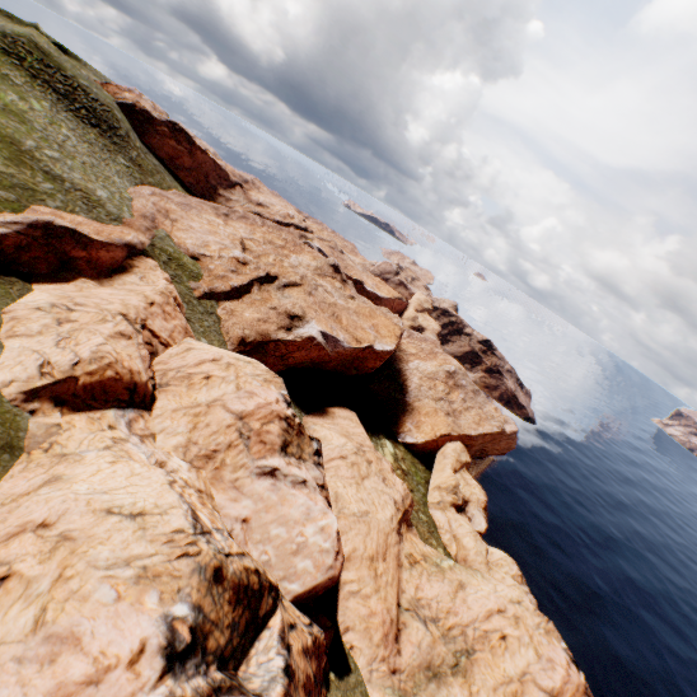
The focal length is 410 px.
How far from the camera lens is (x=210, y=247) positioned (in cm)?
4774

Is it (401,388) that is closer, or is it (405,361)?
(401,388)

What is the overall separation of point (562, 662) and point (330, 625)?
16512 millimetres

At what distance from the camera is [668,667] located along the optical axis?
49.4 m

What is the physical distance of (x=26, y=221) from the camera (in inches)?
978

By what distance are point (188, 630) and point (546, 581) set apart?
52.2 m

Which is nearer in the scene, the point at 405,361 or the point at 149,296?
the point at 149,296

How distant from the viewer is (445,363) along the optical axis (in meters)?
72.8

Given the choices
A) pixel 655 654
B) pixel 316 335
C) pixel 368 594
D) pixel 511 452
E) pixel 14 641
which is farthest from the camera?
pixel 511 452

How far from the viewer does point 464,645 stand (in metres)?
26.3

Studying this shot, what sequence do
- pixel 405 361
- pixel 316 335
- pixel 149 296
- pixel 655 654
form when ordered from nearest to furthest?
1. pixel 149 296
2. pixel 316 335
3. pixel 655 654
4. pixel 405 361

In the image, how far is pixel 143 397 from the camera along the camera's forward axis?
22.5 m

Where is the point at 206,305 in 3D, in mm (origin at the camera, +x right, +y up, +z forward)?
(-14224, 4259, 40099)

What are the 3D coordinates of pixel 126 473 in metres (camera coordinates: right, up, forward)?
(-8.51, -4.79, 15.26)

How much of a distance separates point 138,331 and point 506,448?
5770 cm

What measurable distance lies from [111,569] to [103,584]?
16.5 inches

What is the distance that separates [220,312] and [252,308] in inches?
153

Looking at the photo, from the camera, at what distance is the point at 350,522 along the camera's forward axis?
28.3 metres

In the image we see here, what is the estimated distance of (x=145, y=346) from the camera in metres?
26.1

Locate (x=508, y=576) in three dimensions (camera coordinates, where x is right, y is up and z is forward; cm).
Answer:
(1604, -2305, 4195)

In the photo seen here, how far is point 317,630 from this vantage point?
63.1ft

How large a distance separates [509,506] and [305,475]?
46.3 m

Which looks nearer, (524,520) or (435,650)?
(435,650)
